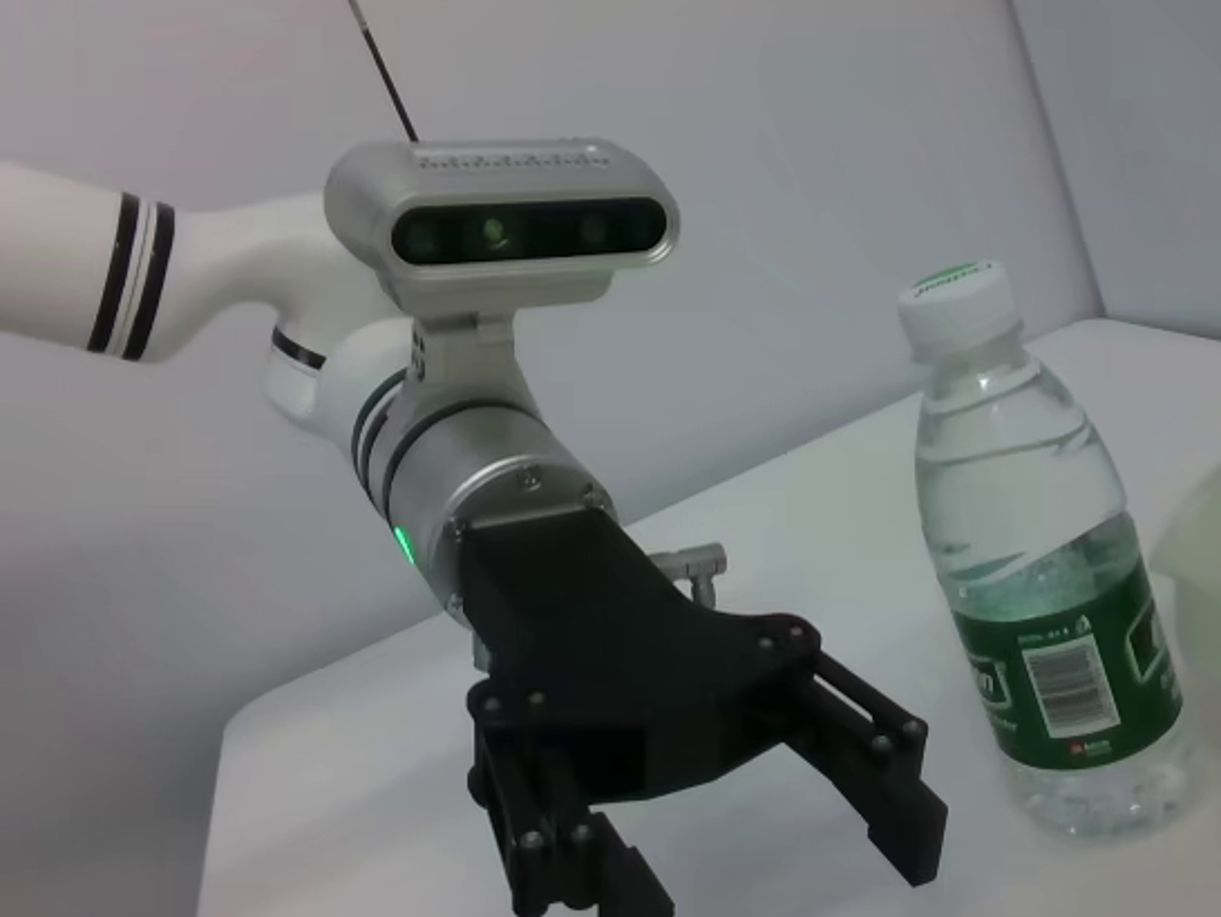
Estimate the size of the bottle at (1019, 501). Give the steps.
Real size: about 18.0 cm
Opposite edges: (948, 272), (1123, 833)
Apparent size = sqrt((1123 - 948)^2 + (833 - 272)^2) = 588 px
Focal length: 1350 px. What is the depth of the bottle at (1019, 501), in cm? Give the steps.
Depth = focal length * real size / apparent size = 1350 * 18.0 / 588 = 41.3 cm
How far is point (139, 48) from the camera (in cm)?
73.7
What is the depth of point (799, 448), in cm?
86.8
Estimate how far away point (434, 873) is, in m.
0.55
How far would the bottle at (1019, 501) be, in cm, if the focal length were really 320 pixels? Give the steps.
Depth = focal length * real size / apparent size = 320 * 18.0 / 588 = 9.8 cm
